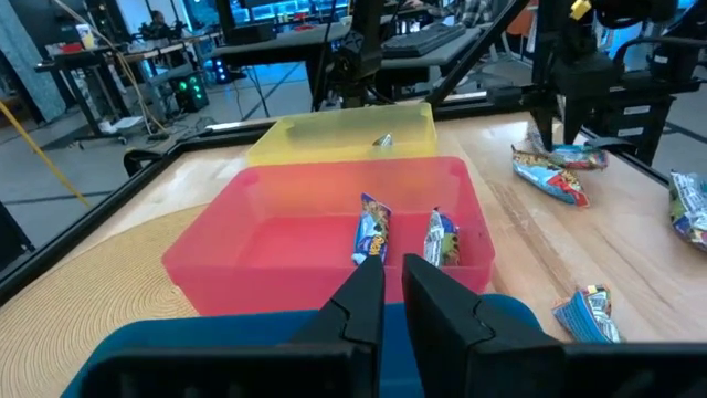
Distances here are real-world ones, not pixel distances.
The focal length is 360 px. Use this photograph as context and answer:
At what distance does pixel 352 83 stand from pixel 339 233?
14.47 inches

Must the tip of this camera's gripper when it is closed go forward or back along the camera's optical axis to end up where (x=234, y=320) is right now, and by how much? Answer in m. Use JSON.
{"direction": "forward", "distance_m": 0.116}

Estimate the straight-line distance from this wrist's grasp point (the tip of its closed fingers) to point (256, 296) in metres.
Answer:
0.20

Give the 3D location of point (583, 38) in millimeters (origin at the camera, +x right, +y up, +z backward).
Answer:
(255, 185, -396)

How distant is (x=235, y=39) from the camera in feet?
3.97

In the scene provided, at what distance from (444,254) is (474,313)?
0.867 ft

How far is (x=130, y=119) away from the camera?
13.442 ft

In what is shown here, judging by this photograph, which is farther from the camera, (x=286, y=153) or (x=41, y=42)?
(x=41, y=42)

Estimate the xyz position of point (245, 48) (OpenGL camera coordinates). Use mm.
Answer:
(-365, 514, -1177)

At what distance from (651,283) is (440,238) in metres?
0.17

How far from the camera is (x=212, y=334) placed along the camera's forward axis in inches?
9.02

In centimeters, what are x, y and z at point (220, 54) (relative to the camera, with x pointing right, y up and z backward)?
(-46.8, 51.3, -122.8)

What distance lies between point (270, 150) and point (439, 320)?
513 mm

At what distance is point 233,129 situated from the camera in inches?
31.94

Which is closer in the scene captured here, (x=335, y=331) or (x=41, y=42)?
(x=335, y=331)

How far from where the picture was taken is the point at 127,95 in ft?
13.52

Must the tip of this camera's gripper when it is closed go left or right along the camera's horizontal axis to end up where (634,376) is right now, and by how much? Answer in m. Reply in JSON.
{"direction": "right", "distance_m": 0.018}

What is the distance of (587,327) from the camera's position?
246 mm

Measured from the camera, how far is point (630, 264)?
315 mm

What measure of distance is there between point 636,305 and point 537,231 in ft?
0.37

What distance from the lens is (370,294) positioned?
78 millimetres

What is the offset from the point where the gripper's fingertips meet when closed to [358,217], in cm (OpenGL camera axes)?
(-0.7, 0.2, -33.1)

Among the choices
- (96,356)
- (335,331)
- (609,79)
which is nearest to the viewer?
(335,331)

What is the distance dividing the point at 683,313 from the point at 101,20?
4.83m

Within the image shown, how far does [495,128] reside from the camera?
64.3cm

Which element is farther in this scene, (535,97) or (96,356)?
(535,97)

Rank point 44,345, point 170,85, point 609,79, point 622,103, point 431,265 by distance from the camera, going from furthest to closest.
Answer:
point 170,85 > point 622,103 > point 609,79 > point 44,345 > point 431,265
